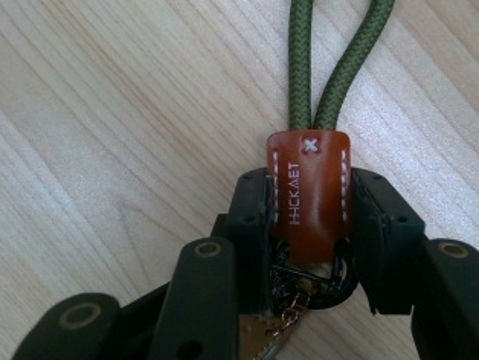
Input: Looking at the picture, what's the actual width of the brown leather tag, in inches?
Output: Approx. 0.8 inches
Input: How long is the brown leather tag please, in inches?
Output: Approx. 1.3 inches
